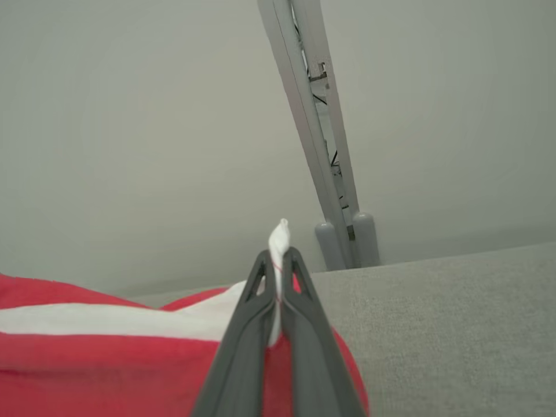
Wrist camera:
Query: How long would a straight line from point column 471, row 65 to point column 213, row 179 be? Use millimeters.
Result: 413 mm
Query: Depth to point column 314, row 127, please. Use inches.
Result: 17.7 in
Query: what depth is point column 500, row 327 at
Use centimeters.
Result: 18.4 cm
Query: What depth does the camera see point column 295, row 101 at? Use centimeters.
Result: 42.8 cm
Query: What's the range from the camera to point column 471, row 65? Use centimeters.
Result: 37.2 cm
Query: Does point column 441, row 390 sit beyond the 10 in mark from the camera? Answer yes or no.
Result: no
